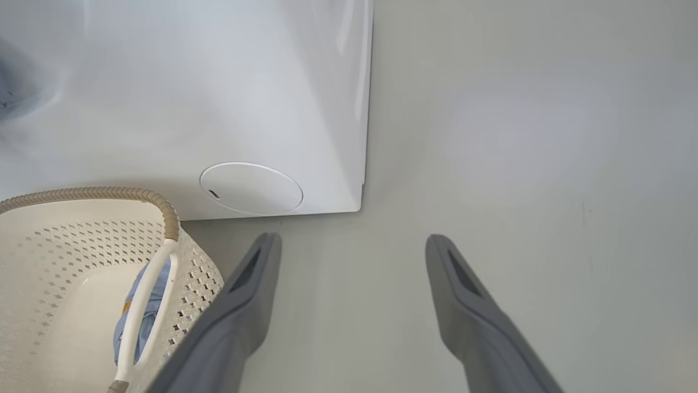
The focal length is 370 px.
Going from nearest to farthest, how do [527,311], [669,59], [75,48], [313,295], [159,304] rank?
[75,48] < [159,304] < [527,311] < [313,295] < [669,59]

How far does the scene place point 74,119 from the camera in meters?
0.296

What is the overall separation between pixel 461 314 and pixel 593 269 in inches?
13.57

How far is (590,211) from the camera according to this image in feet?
1.241

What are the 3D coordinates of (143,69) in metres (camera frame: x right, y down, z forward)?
(-0.142, -0.088, 0.246)

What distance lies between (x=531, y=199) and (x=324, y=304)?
0.247 meters

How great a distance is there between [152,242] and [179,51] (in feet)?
0.842

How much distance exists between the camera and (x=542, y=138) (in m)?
0.436

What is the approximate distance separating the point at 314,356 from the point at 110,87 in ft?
0.957

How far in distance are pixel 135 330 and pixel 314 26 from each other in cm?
24.4

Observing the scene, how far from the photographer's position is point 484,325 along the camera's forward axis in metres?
0.072

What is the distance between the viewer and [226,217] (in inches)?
17.30

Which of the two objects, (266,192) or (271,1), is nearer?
(271,1)

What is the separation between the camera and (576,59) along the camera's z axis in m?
0.490

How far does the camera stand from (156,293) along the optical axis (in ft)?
0.984

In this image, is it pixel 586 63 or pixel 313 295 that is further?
pixel 586 63

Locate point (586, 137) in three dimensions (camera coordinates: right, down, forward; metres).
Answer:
(0.274, -0.068, 0.424)

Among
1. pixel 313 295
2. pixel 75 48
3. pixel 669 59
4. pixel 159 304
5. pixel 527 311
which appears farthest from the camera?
pixel 669 59

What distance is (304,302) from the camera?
0.389 metres

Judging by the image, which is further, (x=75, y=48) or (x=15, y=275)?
(x=15, y=275)

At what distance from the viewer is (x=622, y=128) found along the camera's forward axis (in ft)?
1.382

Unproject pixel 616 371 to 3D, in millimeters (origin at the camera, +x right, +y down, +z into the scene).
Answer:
(220, 144, 304)

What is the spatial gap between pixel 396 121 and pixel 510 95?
15.0 cm
